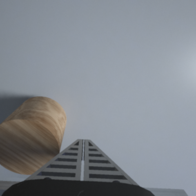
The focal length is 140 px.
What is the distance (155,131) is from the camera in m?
0.176

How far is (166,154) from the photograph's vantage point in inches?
7.52

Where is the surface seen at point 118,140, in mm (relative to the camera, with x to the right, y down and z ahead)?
(25, 54, 175)

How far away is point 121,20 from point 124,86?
0.064 m

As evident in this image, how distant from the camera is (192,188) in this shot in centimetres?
21.9

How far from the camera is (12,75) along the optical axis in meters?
0.134

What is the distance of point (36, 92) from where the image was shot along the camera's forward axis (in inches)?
5.63

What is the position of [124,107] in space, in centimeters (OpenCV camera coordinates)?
(3.0, 1.1, 16.0)

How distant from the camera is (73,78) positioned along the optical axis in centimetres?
14.2

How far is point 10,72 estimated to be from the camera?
13.3 cm

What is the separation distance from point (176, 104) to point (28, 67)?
169mm

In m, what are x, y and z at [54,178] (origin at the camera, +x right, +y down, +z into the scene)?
(-0.027, 0.050, 0.082)

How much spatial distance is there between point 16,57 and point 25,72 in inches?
0.65

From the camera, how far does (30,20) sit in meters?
0.119

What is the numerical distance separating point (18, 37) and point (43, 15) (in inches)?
1.26

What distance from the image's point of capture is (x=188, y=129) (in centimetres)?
18.0

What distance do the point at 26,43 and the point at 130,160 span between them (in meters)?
0.189

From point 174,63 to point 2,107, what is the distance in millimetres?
192
